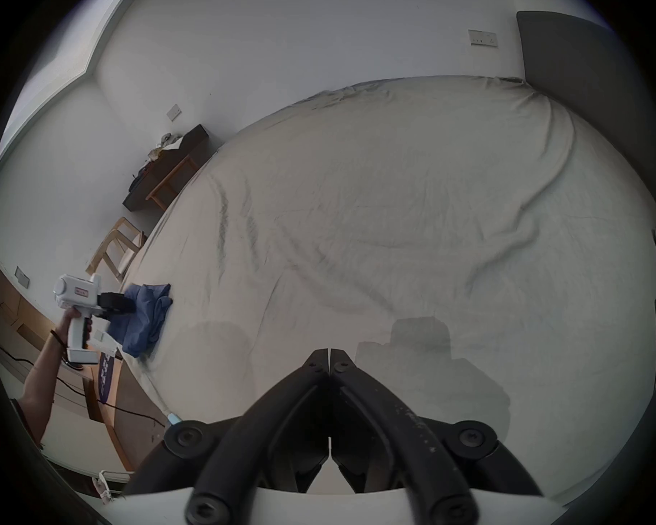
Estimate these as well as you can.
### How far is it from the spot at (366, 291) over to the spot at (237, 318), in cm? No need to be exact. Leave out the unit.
18

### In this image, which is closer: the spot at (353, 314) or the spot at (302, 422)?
spot at (302, 422)

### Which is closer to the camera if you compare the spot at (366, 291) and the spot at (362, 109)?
spot at (366, 291)

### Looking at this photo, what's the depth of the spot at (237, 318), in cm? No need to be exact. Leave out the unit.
26

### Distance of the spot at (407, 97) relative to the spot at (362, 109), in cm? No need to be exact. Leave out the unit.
18

